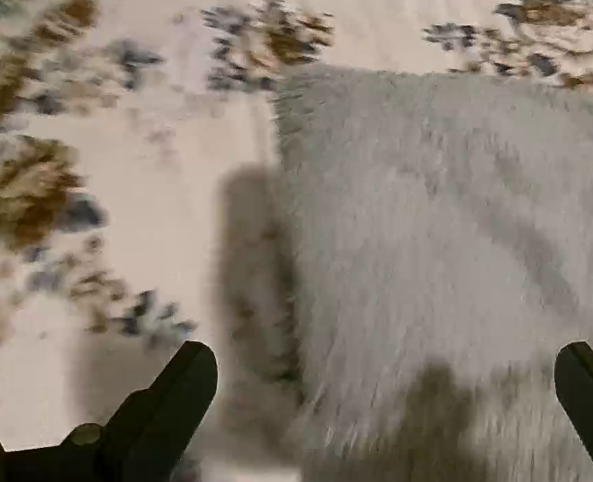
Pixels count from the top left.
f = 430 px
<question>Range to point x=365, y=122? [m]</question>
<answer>0.210 m</answer>
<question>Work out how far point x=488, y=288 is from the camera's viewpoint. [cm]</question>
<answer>16.1 cm</answer>
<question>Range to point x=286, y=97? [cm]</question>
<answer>23.7 cm</answer>
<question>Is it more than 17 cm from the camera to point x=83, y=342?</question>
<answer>Yes</answer>
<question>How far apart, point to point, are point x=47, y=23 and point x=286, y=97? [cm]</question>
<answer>57.5 cm</answer>
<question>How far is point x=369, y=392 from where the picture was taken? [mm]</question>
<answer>151 mm</answer>
